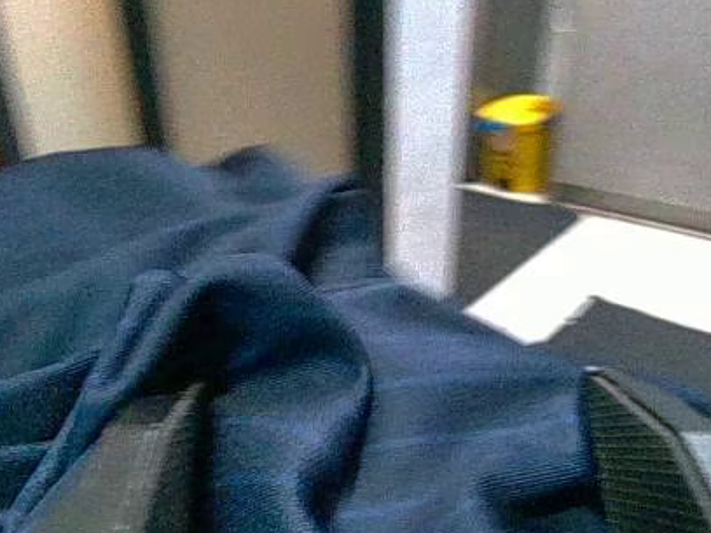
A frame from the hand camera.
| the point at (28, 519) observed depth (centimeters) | 8 |
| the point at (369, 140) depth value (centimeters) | 101 |
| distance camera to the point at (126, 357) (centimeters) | 10 |
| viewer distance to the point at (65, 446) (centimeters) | 9 |
